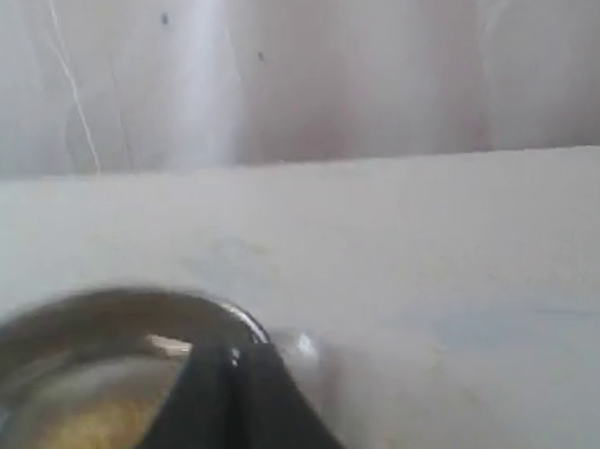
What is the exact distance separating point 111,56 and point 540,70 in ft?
1.445

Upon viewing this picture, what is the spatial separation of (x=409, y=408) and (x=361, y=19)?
444mm

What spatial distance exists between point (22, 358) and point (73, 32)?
0.478 meters

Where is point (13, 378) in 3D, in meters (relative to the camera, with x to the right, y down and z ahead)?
(-0.176, 0.095, 0.470)

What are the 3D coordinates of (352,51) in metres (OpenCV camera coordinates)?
(0.051, -0.172, 0.778)

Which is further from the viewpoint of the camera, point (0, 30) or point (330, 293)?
point (0, 30)

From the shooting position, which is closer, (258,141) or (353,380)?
(353,380)

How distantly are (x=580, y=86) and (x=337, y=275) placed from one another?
33.9cm

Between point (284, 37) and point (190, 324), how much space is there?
40.6cm

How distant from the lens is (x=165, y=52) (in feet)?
2.703

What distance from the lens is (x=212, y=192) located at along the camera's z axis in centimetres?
74.5

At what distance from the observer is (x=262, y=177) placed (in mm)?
756

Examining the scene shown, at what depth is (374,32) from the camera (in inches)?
30.12

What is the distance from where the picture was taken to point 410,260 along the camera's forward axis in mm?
572

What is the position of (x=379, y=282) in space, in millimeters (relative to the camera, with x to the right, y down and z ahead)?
(54, 40, 549)

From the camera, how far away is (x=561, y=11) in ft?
2.380

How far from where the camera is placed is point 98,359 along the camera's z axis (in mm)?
491

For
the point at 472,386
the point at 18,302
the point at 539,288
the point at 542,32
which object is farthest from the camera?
the point at 542,32

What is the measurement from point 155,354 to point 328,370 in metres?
0.109

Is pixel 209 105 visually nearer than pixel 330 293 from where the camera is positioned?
No

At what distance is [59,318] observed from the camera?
0.476 metres

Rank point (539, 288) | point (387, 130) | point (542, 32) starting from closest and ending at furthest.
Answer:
point (539, 288) < point (542, 32) < point (387, 130)

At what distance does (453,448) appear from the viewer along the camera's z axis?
15.87 inches
